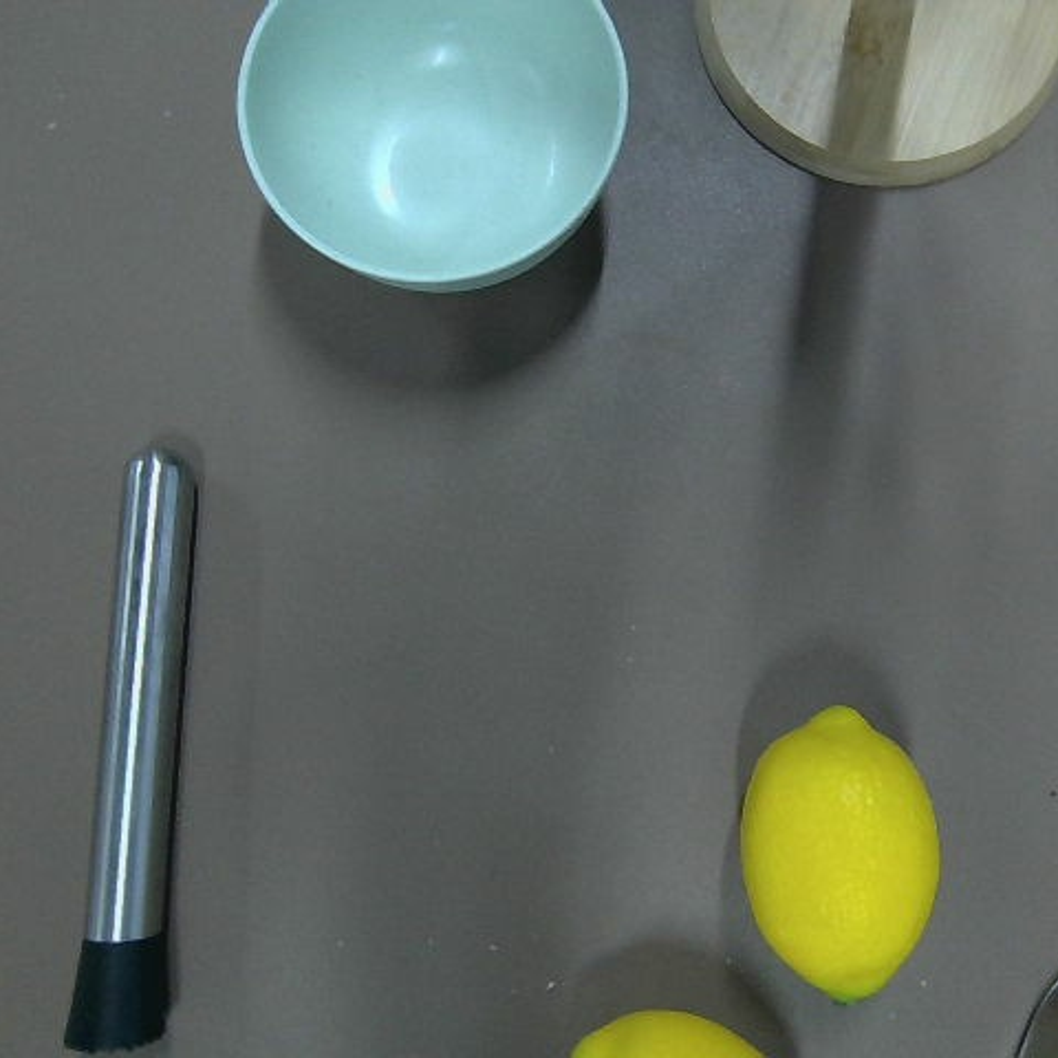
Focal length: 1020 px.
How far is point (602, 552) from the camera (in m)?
0.385
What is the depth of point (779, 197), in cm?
40.3
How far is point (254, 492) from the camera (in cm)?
38.8
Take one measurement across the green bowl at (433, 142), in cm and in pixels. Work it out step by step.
Physical span: about 12.7 cm
Opposite edges: (243, 145), (618, 145)
Apparent span = 618 - 243 = 375 px
